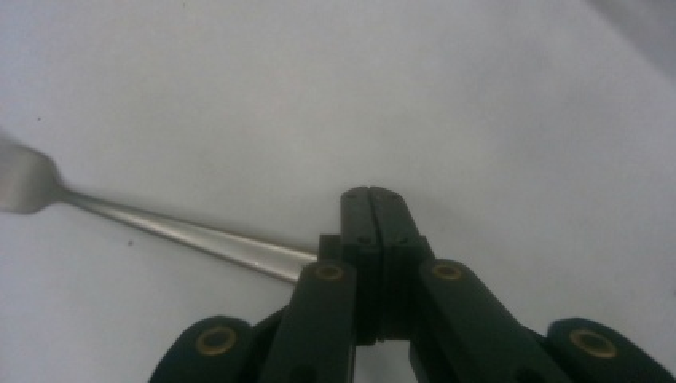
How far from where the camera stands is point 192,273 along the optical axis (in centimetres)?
11.7

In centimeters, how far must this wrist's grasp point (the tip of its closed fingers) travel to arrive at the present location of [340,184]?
1.2

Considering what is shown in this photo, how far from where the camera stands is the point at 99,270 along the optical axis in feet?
0.393

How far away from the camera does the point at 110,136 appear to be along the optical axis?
0.125 metres

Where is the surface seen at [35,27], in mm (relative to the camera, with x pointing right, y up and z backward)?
(-116, 63, -133)

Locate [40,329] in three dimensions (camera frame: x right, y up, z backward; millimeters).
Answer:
(-103, -48, -120)

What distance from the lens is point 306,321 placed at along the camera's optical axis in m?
0.056

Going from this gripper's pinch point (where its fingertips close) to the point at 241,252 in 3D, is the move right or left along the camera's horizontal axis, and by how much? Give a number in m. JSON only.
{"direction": "left", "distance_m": 0.041}

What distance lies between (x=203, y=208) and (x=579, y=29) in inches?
5.41

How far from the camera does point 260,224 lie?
0.116 meters

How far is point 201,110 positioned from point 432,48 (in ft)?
0.271

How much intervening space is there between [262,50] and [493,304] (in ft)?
0.354

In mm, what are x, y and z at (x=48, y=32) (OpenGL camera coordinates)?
(-111, 61, -132)

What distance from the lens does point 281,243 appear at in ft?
0.376

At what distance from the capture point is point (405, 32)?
11.7cm

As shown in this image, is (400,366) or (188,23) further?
(188,23)

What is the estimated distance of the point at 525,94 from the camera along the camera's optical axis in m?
0.111

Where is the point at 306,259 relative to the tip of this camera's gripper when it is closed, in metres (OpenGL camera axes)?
(-0.019, -0.015, 0.000)

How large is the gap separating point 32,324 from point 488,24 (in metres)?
0.187

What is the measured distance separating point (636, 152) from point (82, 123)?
0.188 metres

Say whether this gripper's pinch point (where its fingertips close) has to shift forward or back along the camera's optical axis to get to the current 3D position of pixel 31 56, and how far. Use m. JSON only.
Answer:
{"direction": "forward", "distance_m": 0.019}

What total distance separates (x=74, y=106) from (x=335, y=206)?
105 mm

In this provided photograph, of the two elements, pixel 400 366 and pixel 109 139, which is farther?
pixel 109 139

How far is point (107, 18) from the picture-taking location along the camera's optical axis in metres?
0.130
